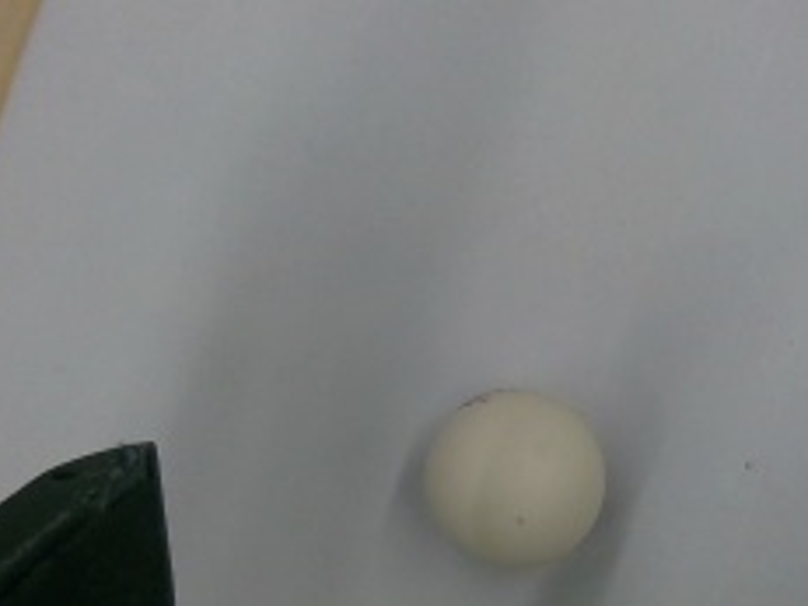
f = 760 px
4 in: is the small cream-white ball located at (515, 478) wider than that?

no

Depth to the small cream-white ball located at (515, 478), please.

0.159 m

